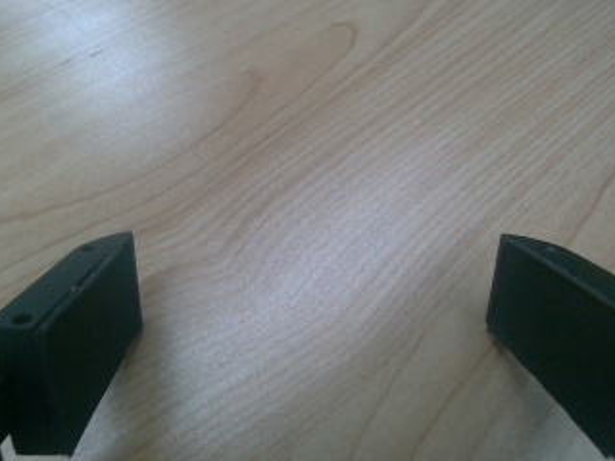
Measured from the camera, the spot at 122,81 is thirteen centimetres away.
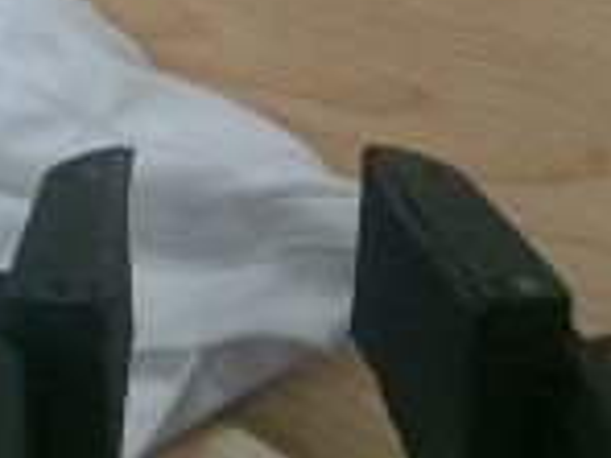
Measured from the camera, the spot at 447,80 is seventeen centimetres away.
